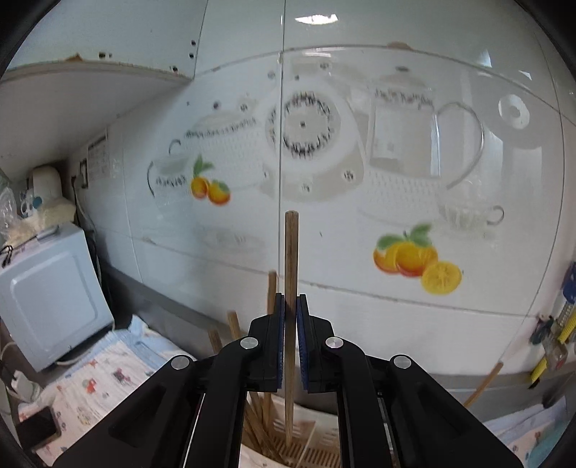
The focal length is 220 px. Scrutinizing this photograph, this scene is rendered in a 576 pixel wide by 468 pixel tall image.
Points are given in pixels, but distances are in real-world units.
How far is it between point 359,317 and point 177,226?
273mm

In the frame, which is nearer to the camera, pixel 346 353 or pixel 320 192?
pixel 346 353

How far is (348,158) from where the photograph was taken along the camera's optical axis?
7.14 inches

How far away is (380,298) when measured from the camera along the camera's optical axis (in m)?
0.213

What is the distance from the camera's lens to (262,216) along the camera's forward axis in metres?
0.235

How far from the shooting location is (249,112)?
0.199 metres

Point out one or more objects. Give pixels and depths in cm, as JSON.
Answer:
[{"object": "holder", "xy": [317, 432], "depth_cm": 16.8}]

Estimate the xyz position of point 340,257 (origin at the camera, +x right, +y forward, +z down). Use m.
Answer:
(0.053, 0.216, 0.012)

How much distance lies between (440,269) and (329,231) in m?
0.119

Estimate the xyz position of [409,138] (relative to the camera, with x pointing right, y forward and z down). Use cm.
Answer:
(10.5, 15.3, -9.1)

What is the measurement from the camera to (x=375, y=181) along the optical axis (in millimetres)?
179

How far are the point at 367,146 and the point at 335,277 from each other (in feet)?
0.434

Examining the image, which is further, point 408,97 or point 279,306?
point 408,97

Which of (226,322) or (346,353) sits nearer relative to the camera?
(346,353)

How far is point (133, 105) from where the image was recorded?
0.245m

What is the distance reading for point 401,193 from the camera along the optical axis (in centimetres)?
17.3

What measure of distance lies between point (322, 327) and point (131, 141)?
16.11 inches

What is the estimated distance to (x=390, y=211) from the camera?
18.2 centimetres
